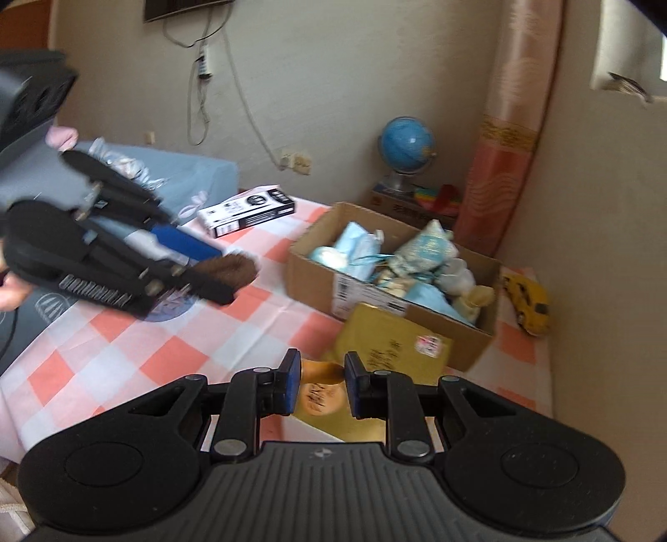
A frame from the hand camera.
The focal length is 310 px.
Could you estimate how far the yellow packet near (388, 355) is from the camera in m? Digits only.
0.236

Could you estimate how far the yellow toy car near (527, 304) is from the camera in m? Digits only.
0.354

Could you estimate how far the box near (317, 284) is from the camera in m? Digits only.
0.323

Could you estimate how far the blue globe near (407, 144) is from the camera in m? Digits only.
0.958

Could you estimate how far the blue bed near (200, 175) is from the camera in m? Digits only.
0.831

